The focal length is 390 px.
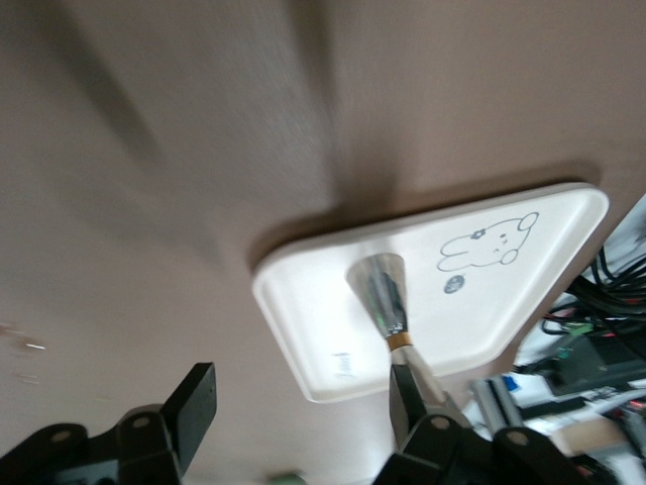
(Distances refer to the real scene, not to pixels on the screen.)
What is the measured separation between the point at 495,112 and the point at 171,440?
182 mm

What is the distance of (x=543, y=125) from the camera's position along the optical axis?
7.55 inches

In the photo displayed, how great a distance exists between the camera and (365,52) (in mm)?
143

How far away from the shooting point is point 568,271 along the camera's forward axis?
329mm

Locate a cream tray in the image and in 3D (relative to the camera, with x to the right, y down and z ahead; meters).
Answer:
(323, 333), at (-0.002, 0.073, 0.328)

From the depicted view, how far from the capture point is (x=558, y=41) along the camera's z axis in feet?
0.51

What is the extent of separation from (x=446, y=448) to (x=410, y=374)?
0.147 feet

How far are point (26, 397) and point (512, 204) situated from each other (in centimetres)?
39.2

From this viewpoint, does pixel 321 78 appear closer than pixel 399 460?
No

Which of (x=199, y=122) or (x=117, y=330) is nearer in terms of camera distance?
(x=199, y=122)

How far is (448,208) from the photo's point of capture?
0.735 ft

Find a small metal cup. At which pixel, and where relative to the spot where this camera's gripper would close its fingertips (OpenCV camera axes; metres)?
(379, 293), offset (0.043, -0.033, 0.082)

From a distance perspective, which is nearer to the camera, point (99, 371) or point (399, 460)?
point (399, 460)

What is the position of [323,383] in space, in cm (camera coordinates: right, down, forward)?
(-0.3, 15.1, 43.1)

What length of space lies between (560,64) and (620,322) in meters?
0.37

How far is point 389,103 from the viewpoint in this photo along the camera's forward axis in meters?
0.16

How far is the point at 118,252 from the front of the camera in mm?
202

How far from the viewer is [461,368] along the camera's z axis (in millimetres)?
457

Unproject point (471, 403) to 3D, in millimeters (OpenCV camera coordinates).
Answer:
(237, 255, 633)
